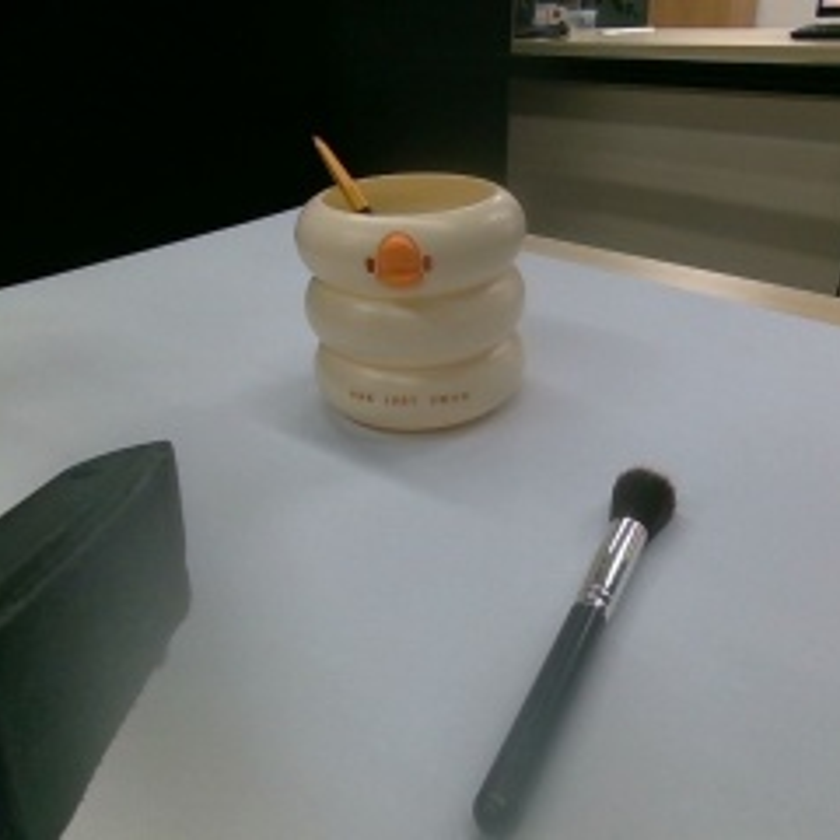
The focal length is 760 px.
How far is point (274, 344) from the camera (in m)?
0.444
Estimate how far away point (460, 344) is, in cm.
32.7
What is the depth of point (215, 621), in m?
0.249
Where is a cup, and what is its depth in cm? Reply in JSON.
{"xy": [414, 292], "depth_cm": 30.8}
